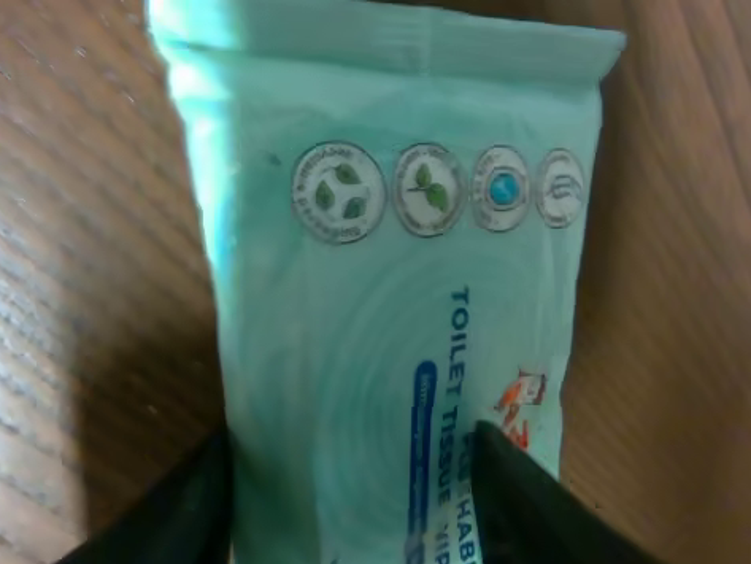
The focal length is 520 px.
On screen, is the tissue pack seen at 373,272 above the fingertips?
yes

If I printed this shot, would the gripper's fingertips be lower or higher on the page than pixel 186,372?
lower

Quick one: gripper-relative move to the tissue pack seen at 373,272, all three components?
0.6 cm to the right, 4.0 cm up and 0.0 cm back

